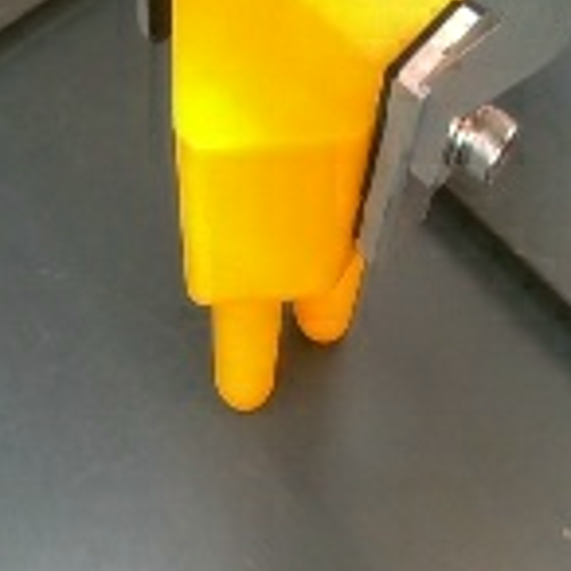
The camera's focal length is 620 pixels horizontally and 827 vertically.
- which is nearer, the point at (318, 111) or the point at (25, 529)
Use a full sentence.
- Checking the point at (318, 111) against the point at (25, 529), the one with less depth is the point at (318, 111).
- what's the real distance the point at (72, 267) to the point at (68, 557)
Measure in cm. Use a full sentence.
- A string stretched from the point at (72, 267) to the point at (68, 557) would measure 7.4 cm.
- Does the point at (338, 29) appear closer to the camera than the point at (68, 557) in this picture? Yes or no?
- Yes
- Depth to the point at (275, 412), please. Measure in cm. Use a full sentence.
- The camera sees the point at (275, 412) at a depth of 19.5 cm.
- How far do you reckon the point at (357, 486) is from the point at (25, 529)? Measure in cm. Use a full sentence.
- The 3D distance between the point at (357, 486) and the point at (25, 529) comes to 9.7 cm.
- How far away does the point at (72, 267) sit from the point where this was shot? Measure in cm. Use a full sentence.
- In camera coordinates, the point at (72, 267) has a depth of 20.8 cm.
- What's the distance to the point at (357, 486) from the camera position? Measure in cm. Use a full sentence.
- The point at (357, 486) appears at a camera distance of 18.8 cm.
